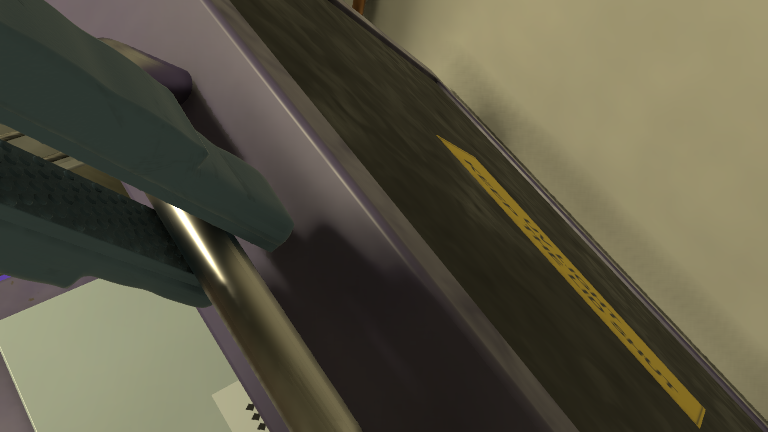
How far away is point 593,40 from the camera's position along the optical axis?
662 millimetres

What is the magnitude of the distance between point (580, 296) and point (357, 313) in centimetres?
24.3

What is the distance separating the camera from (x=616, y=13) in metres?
0.629

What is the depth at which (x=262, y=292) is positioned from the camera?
166 millimetres

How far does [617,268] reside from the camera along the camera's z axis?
0.692 meters

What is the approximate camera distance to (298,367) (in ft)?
0.508

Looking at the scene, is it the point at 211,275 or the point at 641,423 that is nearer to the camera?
the point at 211,275

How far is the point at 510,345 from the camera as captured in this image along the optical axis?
0.220 meters

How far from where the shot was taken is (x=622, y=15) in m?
0.625

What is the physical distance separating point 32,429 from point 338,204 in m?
0.511

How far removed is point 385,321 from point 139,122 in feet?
0.308

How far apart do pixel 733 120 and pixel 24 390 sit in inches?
25.97

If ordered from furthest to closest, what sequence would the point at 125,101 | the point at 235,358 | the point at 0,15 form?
1. the point at 235,358
2. the point at 125,101
3. the point at 0,15

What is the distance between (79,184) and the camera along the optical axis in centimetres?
16.0

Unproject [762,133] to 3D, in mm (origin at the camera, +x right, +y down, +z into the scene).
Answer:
(315, -69, 559)

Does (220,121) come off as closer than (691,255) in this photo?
Yes

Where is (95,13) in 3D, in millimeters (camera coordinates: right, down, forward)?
(-117, -82, 273)

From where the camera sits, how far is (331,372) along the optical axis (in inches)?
7.94

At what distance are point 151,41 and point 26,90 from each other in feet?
0.495

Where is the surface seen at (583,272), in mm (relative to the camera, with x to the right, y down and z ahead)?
(149, 42, 504)

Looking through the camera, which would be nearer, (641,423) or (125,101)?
(125,101)

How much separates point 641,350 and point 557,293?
106mm

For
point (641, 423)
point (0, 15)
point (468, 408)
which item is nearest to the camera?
point (0, 15)
